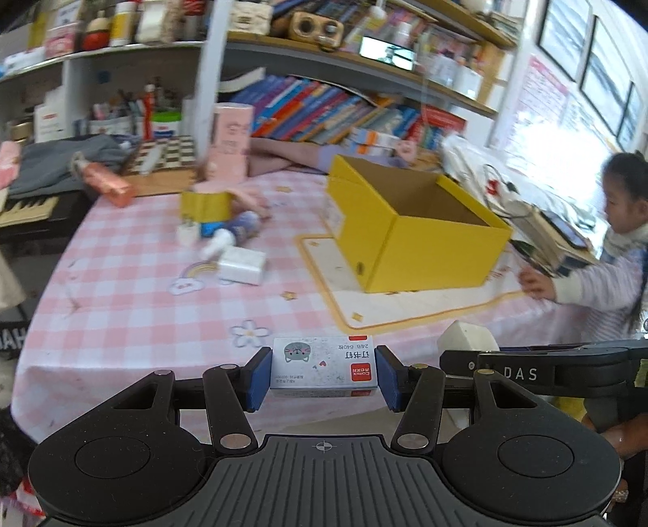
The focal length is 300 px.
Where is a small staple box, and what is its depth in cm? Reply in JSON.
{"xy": [309, 367], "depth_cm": 13.9}
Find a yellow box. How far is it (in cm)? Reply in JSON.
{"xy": [406, 229], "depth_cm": 33.8}
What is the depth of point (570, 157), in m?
1.505
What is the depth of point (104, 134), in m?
0.497
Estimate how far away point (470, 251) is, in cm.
40.2
